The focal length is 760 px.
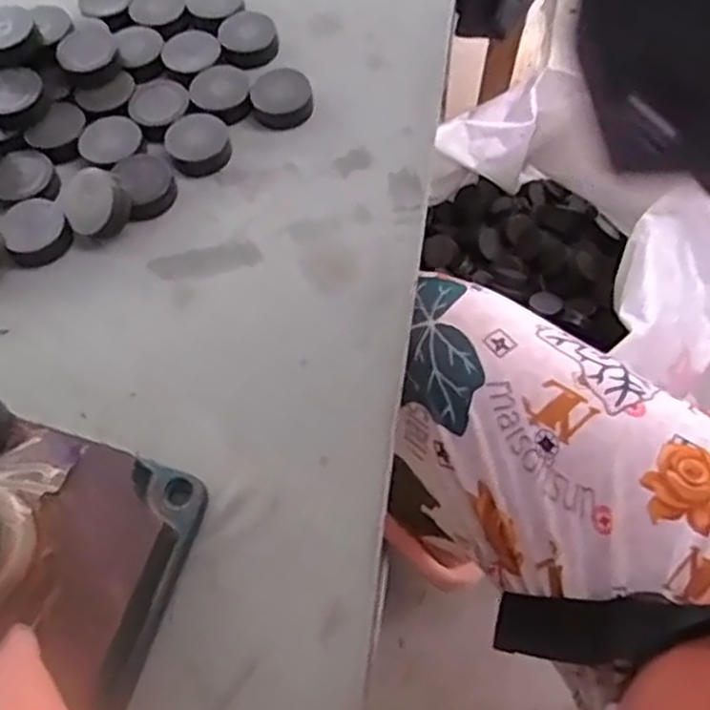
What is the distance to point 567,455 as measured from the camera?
0.403 m

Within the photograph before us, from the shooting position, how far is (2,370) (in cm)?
35.8

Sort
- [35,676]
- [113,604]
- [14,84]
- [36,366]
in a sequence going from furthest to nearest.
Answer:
[14,84] → [36,366] → [113,604] → [35,676]

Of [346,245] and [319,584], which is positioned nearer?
[319,584]

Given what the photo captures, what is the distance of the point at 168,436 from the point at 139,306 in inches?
2.89

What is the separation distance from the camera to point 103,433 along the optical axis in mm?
341

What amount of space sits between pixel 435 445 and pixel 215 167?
19.6 centimetres

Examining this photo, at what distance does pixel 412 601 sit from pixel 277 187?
0.695 metres

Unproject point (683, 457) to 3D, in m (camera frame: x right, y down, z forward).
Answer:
(0.168, 0.053, 0.388)

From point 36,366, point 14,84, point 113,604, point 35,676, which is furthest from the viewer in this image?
point 14,84

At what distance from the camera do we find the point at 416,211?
38.6 cm

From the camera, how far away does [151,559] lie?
284 millimetres

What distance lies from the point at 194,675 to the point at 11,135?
0.291m

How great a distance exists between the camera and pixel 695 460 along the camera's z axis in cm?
38.7

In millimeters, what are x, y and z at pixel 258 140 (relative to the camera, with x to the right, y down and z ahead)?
(-52, -115, 409)

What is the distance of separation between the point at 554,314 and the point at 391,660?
2.110 feet

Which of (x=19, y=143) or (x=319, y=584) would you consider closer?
(x=319, y=584)

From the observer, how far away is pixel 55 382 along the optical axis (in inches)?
13.91

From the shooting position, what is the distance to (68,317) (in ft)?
1.215

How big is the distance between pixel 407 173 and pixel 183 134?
0.121 metres

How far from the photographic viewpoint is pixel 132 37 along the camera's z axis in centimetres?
41.5

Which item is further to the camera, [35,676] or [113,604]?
[113,604]

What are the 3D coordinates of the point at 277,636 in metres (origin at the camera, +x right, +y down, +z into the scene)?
(-0.030, 0.108, 0.292)
